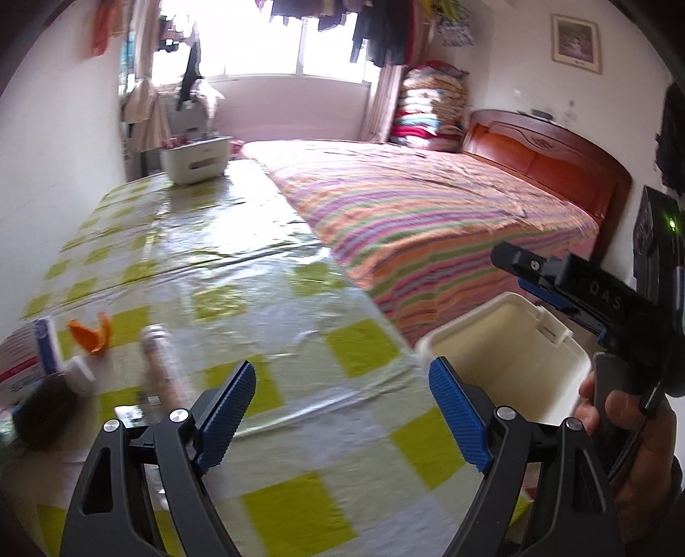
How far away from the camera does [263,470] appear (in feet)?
0.463

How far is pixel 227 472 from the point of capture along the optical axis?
5.29 inches

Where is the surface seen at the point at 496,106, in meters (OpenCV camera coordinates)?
(1.526, -1.811, 1.770)

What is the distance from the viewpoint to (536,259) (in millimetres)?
130

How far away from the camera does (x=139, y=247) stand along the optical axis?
348 millimetres

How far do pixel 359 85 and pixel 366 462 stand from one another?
10.927 ft

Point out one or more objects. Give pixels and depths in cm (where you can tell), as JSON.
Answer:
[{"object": "orange peel", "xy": [90, 336]}, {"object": "checked tablecloth", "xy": [274, 266], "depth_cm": 33.3}]

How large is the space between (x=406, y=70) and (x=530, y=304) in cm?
314.3

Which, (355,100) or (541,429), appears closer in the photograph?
(541,429)

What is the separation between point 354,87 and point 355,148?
6.287 feet

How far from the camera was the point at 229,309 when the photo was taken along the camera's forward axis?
0.261m

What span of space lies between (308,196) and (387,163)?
559 mm

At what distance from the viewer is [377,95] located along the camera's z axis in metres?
2.380

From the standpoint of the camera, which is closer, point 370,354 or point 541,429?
point 541,429

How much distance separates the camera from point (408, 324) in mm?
453

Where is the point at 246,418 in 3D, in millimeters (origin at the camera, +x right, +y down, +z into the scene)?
(-71, 96, 171)

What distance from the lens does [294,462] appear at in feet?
0.489

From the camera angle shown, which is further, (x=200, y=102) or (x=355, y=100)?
(x=355, y=100)
